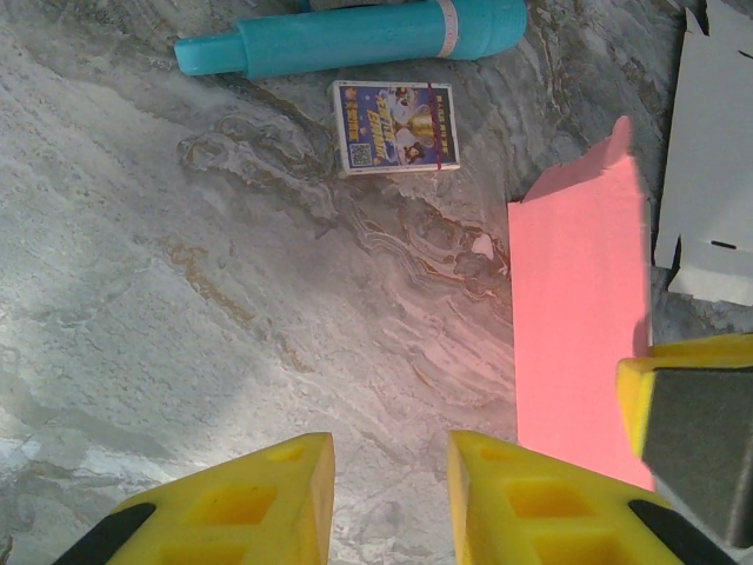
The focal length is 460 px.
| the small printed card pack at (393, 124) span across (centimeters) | 5.9 |
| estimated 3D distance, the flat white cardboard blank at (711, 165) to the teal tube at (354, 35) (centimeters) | 39.5 |
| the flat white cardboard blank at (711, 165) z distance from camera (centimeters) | 46.2 |
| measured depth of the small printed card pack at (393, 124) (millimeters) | 309 |
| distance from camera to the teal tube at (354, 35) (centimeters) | 28.1 |
